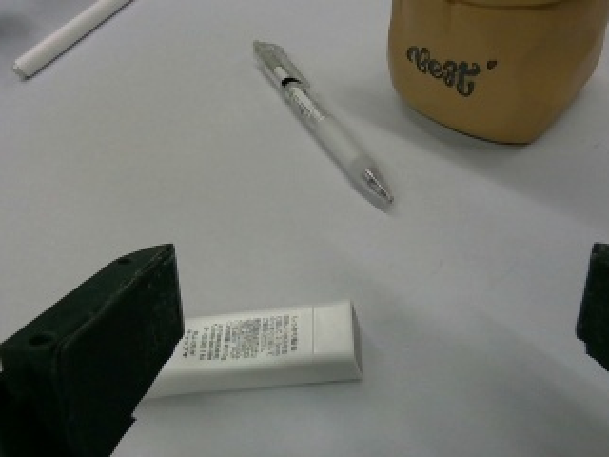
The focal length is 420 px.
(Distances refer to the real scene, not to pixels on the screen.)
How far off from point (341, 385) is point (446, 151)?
0.341ft

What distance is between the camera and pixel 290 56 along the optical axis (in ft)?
0.801

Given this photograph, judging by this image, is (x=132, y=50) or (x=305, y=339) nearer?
(x=305, y=339)

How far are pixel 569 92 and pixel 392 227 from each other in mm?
83

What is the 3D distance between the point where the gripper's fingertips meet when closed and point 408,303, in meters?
0.036

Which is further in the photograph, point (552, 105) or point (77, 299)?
point (552, 105)

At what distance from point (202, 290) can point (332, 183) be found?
0.068m

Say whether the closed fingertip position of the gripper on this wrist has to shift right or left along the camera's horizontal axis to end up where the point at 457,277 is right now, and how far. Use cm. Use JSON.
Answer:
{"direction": "right", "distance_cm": 3.4}

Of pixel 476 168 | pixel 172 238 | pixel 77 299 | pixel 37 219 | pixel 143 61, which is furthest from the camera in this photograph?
pixel 143 61

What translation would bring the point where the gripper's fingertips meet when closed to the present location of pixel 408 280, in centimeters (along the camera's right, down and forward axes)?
(1.8, 1.2, 3.1)

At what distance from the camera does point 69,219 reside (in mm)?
210

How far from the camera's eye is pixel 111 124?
0.251m

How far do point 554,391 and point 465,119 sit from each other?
102mm

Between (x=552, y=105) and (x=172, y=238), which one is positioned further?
(x=172, y=238)

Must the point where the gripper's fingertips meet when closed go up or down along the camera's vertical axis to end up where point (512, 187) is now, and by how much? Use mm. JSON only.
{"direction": "up", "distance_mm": 22}

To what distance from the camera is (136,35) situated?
1.033 feet

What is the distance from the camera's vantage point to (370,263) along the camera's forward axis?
0.493ft

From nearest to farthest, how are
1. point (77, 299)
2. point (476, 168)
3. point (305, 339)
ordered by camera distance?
point (77, 299), point (305, 339), point (476, 168)

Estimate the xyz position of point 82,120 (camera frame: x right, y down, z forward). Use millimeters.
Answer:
(-134, -65, 262)

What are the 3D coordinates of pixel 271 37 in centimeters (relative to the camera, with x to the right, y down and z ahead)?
(-2.0, -12.1, 26.3)

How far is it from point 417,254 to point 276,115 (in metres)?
0.110

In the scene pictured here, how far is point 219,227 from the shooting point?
0.592ft

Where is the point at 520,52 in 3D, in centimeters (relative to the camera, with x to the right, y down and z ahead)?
(7.1, -5.8, 12.9)

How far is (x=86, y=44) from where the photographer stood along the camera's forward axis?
327 mm

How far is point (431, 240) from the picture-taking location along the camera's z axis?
0.488 ft

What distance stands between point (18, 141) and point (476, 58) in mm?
268

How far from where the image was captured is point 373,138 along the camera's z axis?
0.187 meters
